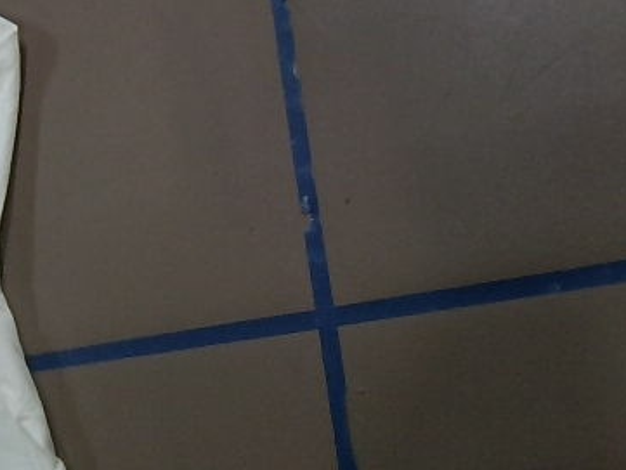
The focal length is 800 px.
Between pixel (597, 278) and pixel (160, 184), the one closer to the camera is pixel (597, 278).
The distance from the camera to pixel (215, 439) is 42 centimetres.
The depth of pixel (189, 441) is 42 centimetres.
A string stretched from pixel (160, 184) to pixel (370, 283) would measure 13 centimetres.
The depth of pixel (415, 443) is 39 centimetres.
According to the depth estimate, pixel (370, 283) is 41 centimetres from the camera.
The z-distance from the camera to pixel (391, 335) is 40 centimetres.
